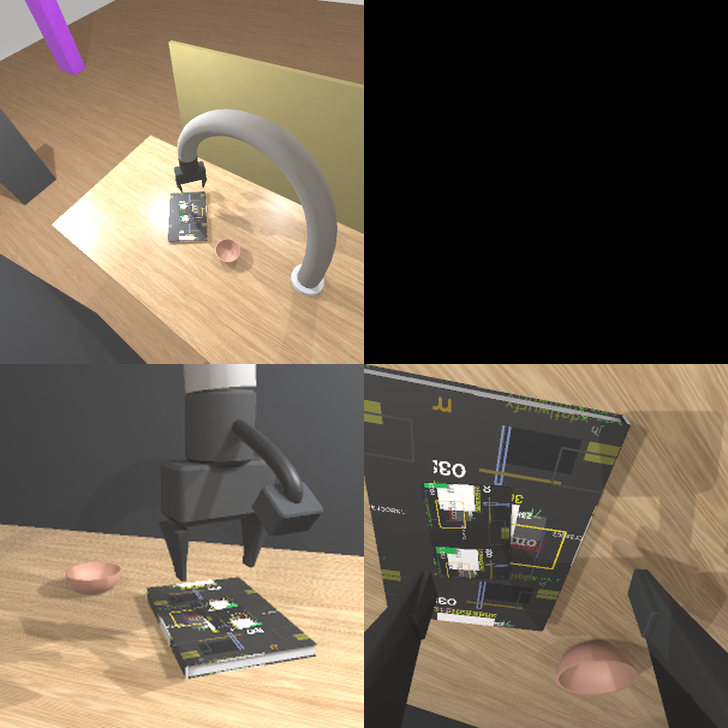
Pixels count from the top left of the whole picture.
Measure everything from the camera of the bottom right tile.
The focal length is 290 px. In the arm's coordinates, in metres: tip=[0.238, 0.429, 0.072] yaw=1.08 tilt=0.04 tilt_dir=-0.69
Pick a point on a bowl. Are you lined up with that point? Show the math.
Bowl: pixel (595, 672)
Where the gripper would land: (532, 476)
Offset right in the image ≈ 0.068 m
Offset up in the image ≈ -0.261 m
Image right, in the arm's axes = (cos(yaw), sin(yaw)) = (cos(1.08), sin(1.08)) = (0.471, 0.882)
Image up, in the arm's axes = (-sin(yaw), cos(yaw)) = (-0.882, 0.471)
Move = offset right · image right + offset up · image up = 0.068 · (0.471, 0.882) + (-0.261) · (-0.882, 0.471) = (0.262, -0.063) m
Target = tip + move = (0.238, 0.429) + (0.262, -0.063) = (0.500, 0.366) m
Distance to move = √(0.262² + (-0.063)²) = 0.269 m
Lined up (within 0.02 m)? 0.269 ≥ 0.02, so no
